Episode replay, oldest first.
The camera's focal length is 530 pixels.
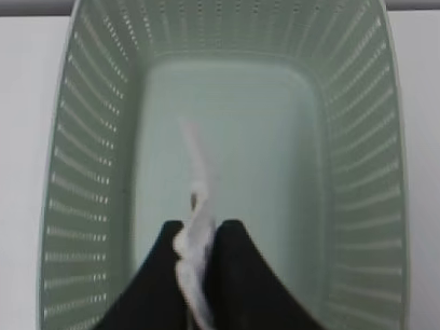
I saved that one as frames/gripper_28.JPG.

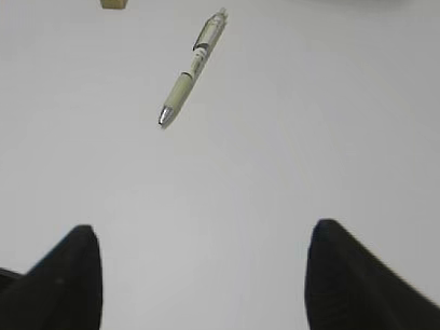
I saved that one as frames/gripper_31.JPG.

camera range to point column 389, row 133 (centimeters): 40.4
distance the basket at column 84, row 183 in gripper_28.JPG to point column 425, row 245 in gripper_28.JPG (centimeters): 19.1
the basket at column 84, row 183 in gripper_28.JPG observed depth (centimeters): 27.8
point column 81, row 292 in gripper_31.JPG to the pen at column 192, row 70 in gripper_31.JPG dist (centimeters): 35.9
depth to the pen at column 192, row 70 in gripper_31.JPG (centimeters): 44.8
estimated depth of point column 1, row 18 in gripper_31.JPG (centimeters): 50.4
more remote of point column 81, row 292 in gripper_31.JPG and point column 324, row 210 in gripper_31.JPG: point column 324, row 210 in gripper_31.JPG
